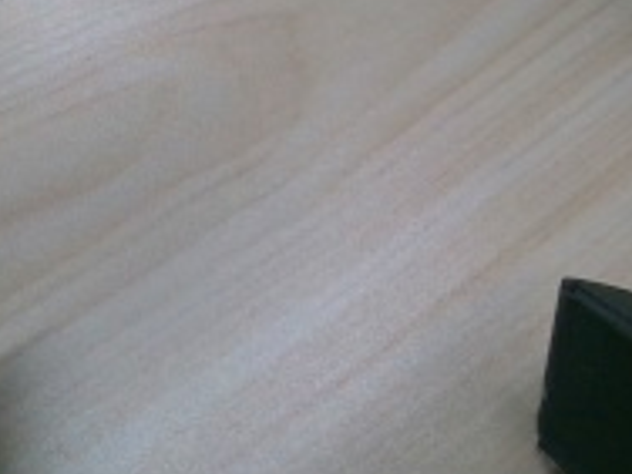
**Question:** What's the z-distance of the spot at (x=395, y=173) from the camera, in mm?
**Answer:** It's 135 millimetres away.

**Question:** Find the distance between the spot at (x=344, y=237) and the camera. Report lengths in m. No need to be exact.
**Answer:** The depth is 0.13 metres.

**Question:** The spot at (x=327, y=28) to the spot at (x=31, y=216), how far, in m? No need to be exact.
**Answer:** About 0.07 metres.

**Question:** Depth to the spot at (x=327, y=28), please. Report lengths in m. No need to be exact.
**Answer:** Approximately 0.15 metres.

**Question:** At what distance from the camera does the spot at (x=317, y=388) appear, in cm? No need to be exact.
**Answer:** Maybe 11 centimetres.

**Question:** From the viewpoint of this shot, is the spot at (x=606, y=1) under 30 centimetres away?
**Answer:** Yes.

